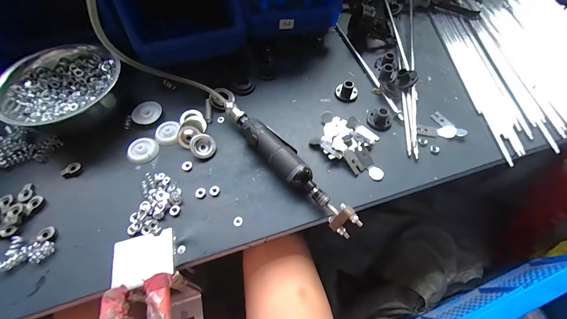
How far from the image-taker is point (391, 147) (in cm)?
41.1

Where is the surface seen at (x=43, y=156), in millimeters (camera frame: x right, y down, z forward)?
(-395, -4, 400)

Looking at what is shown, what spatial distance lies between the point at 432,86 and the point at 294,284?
44.6cm

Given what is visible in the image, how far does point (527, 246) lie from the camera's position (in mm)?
639

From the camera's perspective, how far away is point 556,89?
458 millimetres

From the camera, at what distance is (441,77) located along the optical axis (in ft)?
1.61

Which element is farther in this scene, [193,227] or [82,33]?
[82,33]

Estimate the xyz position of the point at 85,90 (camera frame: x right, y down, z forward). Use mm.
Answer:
(-341, -118, 418)

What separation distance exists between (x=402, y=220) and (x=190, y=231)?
544 mm

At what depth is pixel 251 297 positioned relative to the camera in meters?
0.37

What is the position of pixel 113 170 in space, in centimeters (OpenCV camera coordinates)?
(-27.4, 1.7, 39.1)

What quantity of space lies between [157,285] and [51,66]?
43.1cm

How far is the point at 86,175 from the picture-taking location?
1.278 feet

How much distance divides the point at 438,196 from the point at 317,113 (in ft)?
2.59

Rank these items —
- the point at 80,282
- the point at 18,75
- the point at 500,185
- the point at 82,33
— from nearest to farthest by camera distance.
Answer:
the point at 80,282 → the point at 18,75 → the point at 82,33 → the point at 500,185

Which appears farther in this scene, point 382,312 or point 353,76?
point 382,312

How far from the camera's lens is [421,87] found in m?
0.48

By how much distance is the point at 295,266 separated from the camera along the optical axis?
0.38m

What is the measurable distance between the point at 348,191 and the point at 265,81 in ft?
0.88

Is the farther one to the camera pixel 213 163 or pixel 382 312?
pixel 382 312

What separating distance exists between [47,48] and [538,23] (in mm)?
996

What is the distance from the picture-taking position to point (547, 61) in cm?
49.6

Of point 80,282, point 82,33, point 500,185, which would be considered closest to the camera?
point 80,282
